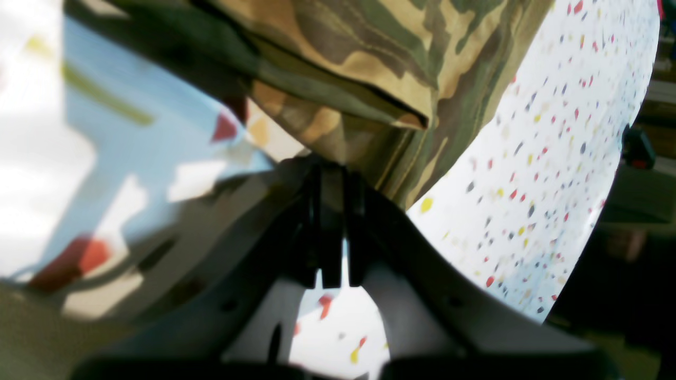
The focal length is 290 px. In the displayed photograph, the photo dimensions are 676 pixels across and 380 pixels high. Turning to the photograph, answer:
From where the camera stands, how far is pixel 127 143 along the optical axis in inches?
3.00

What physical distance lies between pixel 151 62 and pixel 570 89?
322 millimetres

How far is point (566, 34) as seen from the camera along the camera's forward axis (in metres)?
0.22

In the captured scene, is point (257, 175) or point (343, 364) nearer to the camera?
point (257, 175)

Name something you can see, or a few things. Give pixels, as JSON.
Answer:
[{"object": "cloth", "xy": [370, 69]}]

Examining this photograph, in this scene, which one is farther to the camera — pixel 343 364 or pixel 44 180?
pixel 343 364

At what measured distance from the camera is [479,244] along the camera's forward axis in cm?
22.3

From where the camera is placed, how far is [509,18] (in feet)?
0.50

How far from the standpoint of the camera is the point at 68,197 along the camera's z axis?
7.2 centimetres

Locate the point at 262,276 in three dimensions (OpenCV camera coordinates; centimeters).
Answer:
(-1.7, 1.9, 6.3)

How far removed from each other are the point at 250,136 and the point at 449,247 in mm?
155

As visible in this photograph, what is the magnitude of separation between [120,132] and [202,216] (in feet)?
0.11

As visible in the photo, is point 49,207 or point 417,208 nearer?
point 49,207

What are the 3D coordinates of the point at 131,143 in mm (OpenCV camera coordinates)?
(-55, -12, 77)

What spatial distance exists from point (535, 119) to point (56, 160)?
27.9cm

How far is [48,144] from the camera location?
67mm

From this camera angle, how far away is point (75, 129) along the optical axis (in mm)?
69

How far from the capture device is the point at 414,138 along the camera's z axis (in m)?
0.12
